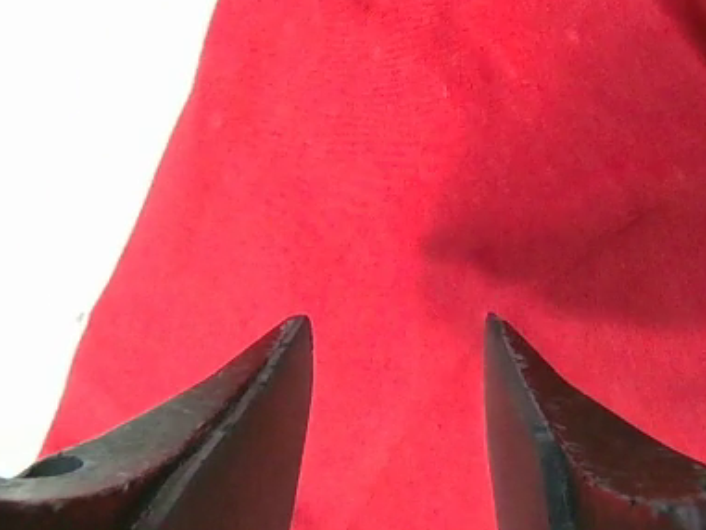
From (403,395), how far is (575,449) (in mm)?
124

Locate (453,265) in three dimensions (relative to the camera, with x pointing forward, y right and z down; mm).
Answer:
(173, 24, 0)

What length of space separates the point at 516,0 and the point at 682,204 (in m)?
0.053

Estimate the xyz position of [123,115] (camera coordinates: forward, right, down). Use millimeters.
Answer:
(200, -61, -40)

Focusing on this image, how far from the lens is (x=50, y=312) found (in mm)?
256

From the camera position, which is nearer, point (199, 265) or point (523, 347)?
point (523, 347)

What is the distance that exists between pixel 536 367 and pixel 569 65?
0.207 feet

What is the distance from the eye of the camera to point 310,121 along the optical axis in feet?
0.567

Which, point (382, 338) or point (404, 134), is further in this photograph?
point (382, 338)

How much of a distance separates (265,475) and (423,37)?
0.092m

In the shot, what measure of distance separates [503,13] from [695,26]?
3.6 centimetres

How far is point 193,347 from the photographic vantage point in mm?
231

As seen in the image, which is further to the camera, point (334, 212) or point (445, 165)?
point (334, 212)

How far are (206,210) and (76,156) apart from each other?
4.5 centimetres

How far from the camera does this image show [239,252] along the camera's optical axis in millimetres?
204

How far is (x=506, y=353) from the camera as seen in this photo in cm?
11.7

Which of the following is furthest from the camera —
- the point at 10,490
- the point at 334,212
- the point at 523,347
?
the point at 334,212

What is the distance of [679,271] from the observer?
0.489 ft

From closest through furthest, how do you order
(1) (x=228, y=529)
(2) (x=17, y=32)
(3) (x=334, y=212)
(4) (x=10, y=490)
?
(4) (x=10, y=490) < (1) (x=228, y=529) < (3) (x=334, y=212) < (2) (x=17, y=32)

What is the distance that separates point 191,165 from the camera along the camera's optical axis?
19.6cm

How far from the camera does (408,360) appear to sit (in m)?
0.194

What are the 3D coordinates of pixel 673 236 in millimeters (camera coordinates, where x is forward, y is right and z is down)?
(145, 67, -6)

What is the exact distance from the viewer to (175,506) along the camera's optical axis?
0.072 metres
